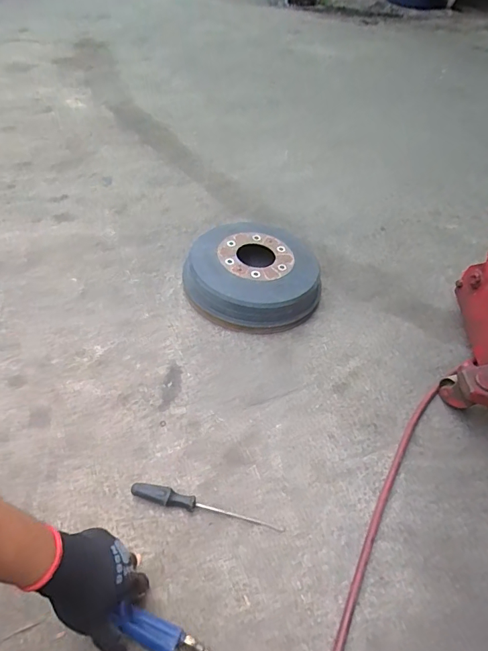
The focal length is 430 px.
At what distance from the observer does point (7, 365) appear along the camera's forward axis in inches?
32.30

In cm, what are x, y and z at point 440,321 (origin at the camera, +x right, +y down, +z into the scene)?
(47.3, -1.0, 102.5)

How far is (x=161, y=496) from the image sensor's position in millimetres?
662

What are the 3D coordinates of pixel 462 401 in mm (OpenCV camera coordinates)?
(410, 141, 801)

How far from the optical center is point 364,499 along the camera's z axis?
71.1cm

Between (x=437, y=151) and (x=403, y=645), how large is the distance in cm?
166.7

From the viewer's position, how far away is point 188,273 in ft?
3.26

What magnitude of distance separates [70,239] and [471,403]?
99.6cm

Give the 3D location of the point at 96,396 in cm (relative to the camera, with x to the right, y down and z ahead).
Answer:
(-27.5, 13.3, 79.8)

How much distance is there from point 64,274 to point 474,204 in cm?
129.3

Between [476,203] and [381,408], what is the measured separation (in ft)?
3.14

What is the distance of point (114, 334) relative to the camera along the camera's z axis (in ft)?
2.98

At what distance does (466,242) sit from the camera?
1255 mm

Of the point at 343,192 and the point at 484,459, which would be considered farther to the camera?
the point at 343,192

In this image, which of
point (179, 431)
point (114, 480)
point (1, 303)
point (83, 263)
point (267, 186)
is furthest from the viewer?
point (267, 186)

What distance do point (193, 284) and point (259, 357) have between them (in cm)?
21.8

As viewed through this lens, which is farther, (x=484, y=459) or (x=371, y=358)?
(x=371, y=358)

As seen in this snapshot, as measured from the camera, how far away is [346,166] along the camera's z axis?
1.51 meters

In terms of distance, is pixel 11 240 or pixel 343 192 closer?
pixel 11 240

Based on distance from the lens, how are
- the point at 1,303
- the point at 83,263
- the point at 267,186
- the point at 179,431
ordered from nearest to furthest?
the point at 179,431
the point at 1,303
the point at 83,263
the point at 267,186

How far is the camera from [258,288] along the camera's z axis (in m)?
0.92

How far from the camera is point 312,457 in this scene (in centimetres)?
75.5

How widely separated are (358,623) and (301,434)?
292mm
